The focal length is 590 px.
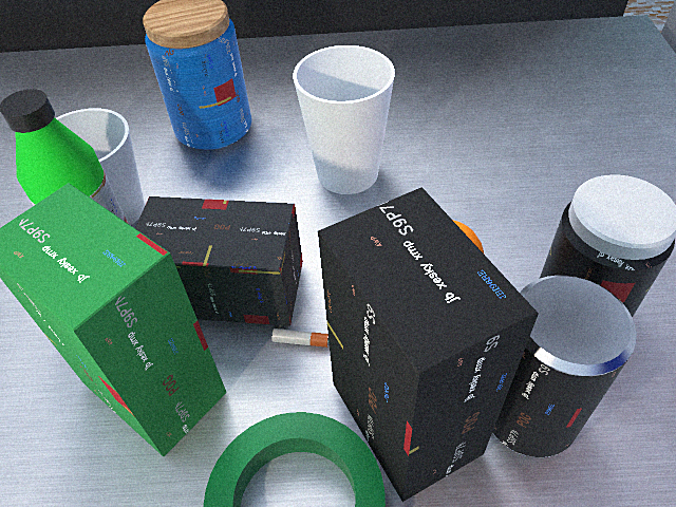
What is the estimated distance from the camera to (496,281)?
281 mm

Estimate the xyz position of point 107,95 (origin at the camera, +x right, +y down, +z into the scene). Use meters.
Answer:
(-0.270, -0.184, 0.689)

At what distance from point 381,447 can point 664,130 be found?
1.513ft

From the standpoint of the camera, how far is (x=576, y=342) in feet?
1.032

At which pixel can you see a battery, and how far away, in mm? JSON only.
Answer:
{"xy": [300, 337], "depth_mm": 455}

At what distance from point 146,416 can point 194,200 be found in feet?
0.573

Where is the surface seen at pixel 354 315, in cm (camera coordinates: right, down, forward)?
(0.9, 3.2, 30.8)

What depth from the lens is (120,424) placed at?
16.78 inches

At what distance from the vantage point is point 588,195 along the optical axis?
394 millimetres

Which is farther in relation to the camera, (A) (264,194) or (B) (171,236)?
(A) (264,194)

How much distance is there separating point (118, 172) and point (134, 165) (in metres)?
0.027

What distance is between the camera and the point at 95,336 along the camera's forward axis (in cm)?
29.8

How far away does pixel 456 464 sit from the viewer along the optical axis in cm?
38.3

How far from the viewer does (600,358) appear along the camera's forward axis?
308mm

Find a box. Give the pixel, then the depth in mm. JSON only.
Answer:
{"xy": [113, 313], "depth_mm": 301}

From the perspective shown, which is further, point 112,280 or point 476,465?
point 476,465

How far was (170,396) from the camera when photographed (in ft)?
1.245

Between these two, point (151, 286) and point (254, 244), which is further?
point (254, 244)

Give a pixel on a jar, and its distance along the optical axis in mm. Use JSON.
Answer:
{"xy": [199, 71], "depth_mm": 542}

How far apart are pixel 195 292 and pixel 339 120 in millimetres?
181
